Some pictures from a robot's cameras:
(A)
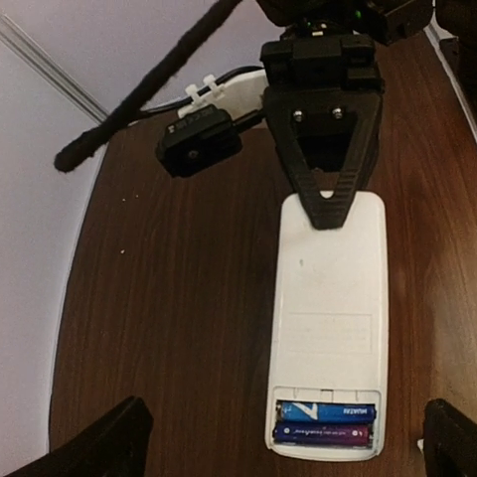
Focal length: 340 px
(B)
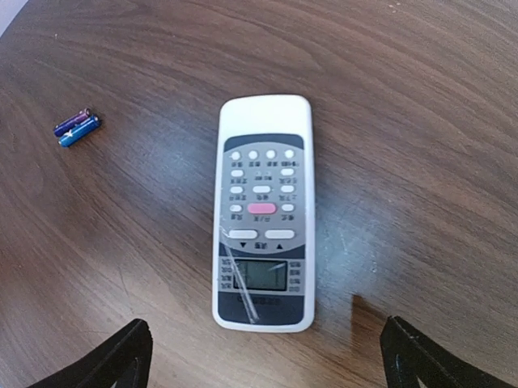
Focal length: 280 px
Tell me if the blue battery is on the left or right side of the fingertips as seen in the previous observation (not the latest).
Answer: Right.
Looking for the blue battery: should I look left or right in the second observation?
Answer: Left.
